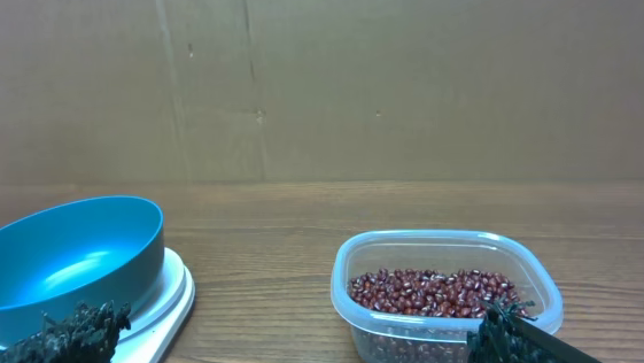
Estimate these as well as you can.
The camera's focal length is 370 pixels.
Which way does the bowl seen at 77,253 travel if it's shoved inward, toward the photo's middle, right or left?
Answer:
Right
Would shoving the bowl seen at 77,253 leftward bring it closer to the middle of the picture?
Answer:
No
